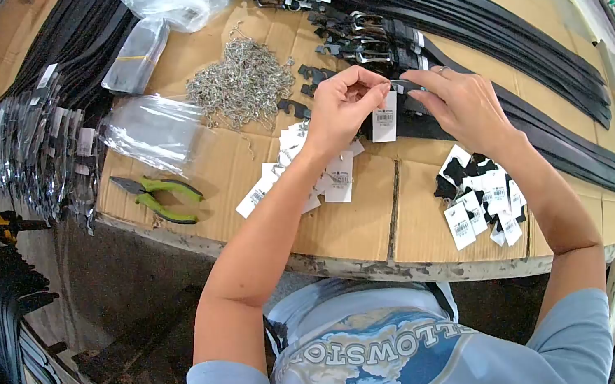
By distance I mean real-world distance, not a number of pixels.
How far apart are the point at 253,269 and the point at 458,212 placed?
30.6 centimetres

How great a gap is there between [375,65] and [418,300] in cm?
36.9

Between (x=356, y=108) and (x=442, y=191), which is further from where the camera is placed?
(x=442, y=191)

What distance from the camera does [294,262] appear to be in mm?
339

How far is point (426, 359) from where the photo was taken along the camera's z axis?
7.49 inches

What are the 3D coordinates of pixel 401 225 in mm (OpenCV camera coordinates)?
(133, 49, 340)

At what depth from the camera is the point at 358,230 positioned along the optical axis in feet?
1.113

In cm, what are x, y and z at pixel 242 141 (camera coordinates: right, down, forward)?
(-9.1, -6.9, 33.6)

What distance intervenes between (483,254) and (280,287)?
0.356 meters

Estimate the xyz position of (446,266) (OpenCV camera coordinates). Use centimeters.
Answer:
(21.1, 12.0, 33.8)

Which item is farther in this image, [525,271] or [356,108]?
[525,271]

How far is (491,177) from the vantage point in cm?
33.5

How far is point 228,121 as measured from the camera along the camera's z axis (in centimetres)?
33.1

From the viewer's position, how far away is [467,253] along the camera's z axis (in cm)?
33.7

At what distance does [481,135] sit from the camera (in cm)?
20.6

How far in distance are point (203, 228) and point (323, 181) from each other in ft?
0.579

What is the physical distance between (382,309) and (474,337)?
0.400ft

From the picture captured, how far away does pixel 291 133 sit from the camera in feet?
1.089

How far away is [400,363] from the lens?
0.676 feet

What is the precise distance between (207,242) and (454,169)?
1.260ft

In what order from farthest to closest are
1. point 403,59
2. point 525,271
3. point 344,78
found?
point 525,271, point 403,59, point 344,78

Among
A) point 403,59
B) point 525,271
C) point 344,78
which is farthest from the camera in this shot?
point 525,271

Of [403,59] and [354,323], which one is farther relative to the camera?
[403,59]
